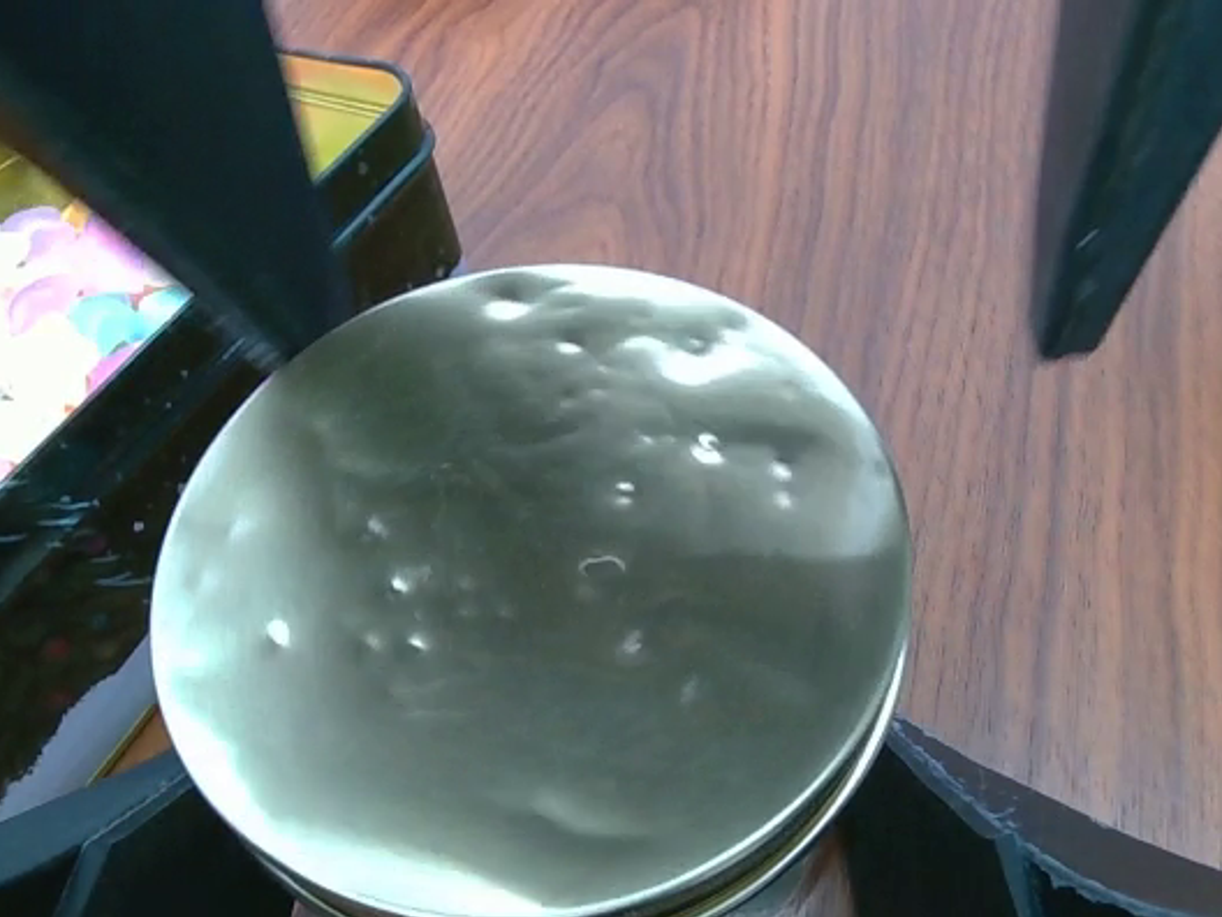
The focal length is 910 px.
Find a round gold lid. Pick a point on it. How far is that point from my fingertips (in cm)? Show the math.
Where the fingertips would meet: pixel (580, 712), depth ≈ 14.8 cm
Round gold lid: pixel (531, 591), depth ≈ 9.3 cm
Forward = object depth - fingertip depth = 9.3 - 14.8 = -5.5 cm
Right of the fingertips ≈ -0.2 cm
Down from the fingertips ≈ -2.1 cm
Total distance = sqrt(forward^2 + right^2 + down^2) = sqrt((-5.5)^2 + (-0.2)^2 + (-2.1)^2) = 5.9 cm
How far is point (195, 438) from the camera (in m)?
0.155
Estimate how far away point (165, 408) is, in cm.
14.7
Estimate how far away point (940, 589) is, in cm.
16.6
